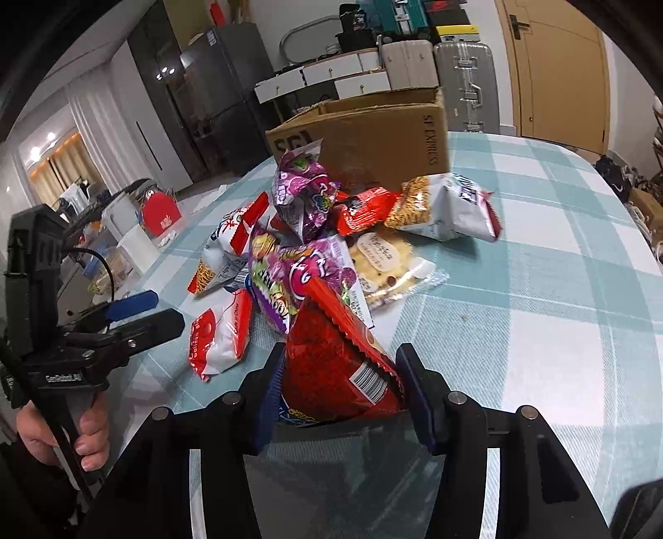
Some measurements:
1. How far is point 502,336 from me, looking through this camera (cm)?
around 15 centimetres
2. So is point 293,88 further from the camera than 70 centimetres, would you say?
yes
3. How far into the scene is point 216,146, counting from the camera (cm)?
around 228 centimetres
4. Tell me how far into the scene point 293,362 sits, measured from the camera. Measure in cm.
around 10 centimetres
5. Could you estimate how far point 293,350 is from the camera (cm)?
around 10 centimetres
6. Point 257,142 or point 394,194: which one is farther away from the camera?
point 257,142
